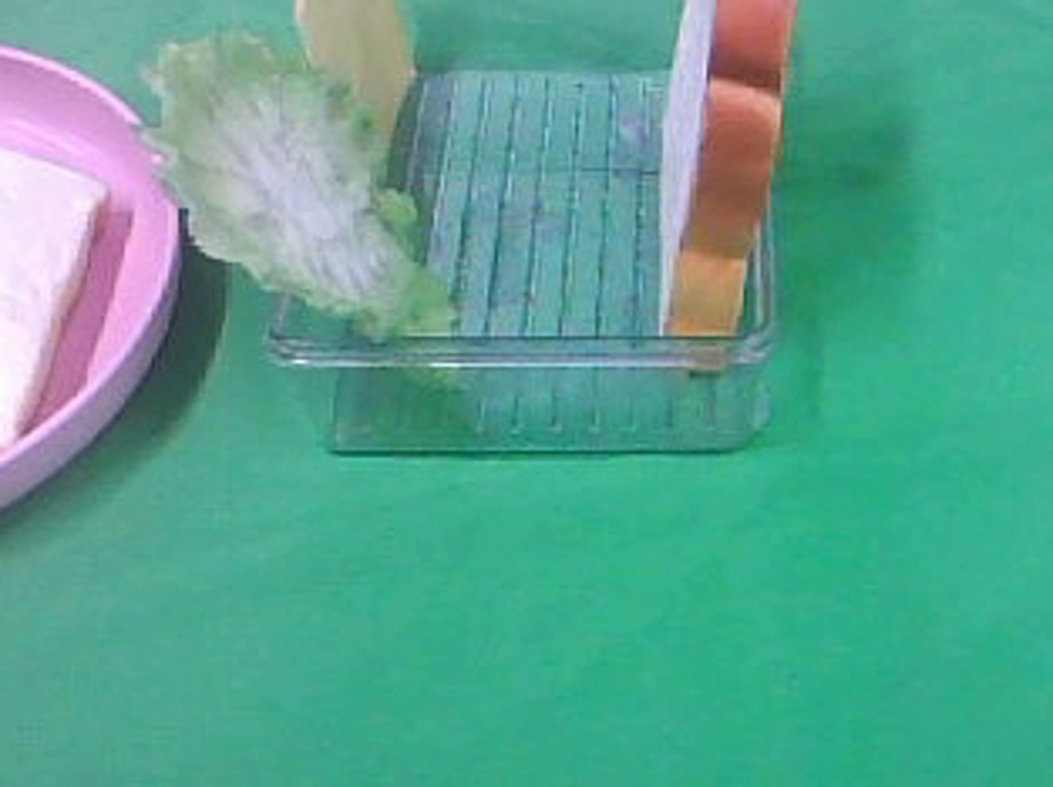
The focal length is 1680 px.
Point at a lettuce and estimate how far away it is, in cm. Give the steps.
Location: (270, 146)
Edges: (208, 38), (360, 331)
Apparent span = sqrt((360 - 208)^2 + (331 - 38)^2) = 330 px
True span ≈ 8.8 cm
Distance = focal length * true span / apparent span = 1680 * 8.8 / 330 = 44.8 cm
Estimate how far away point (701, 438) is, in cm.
45.7
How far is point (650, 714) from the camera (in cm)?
40.5
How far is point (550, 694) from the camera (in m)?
0.410
